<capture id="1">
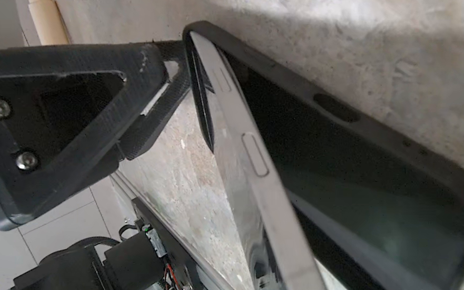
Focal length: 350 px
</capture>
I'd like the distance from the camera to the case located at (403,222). about 9.9 cm
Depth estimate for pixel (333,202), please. about 12.5 cm
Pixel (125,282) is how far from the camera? about 45.0 cm
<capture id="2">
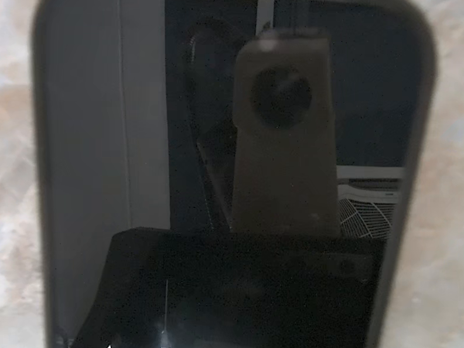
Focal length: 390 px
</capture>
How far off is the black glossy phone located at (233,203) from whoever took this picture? about 8.3 cm
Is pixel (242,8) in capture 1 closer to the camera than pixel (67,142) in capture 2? no
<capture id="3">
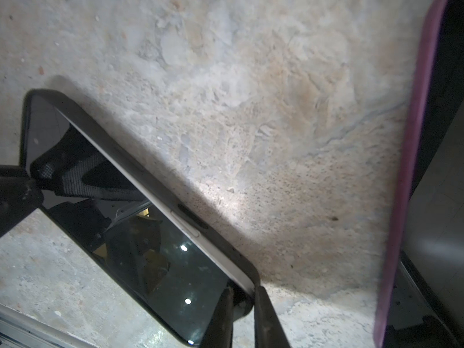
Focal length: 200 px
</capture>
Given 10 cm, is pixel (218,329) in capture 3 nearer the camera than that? yes
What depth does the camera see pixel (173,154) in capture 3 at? about 10.0 cm
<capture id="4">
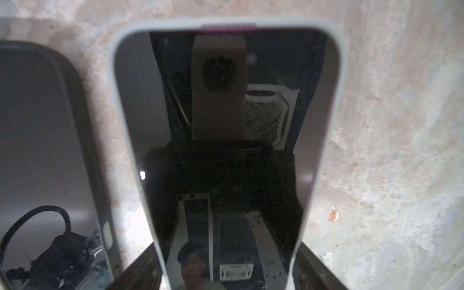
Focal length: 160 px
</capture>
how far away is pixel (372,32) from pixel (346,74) about 2.1 cm
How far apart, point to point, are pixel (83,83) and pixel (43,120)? about 2.5 cm
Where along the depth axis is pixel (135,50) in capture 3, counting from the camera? about 9.3 cm
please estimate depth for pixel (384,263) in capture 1 about 11.4 cm
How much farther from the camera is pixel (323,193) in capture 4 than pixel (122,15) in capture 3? 2.1 cm
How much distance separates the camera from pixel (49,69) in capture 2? about 8.0 cm
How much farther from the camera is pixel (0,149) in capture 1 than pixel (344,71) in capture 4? 6.6 cm
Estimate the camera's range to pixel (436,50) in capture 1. about 7.9 cm
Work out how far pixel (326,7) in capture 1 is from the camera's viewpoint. about 10.7 cm
